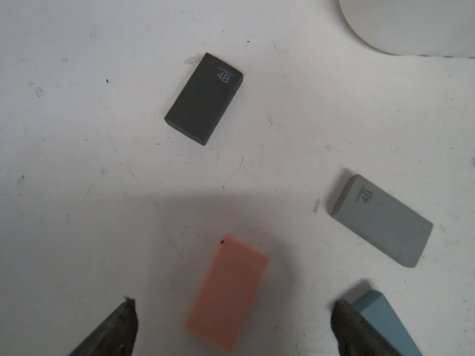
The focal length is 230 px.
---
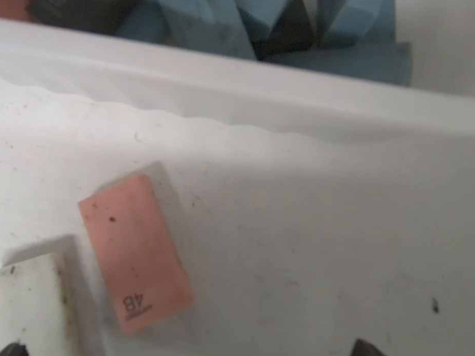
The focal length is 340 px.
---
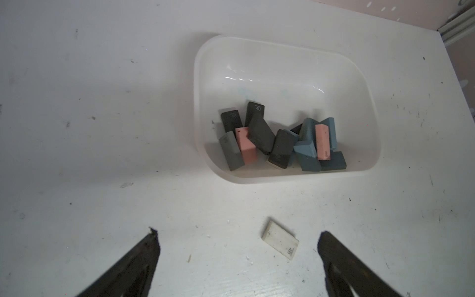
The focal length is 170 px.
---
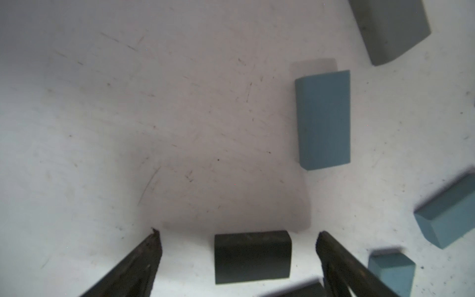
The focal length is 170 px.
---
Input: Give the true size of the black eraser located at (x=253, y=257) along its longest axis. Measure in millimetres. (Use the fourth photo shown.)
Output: That's around 44 mm.
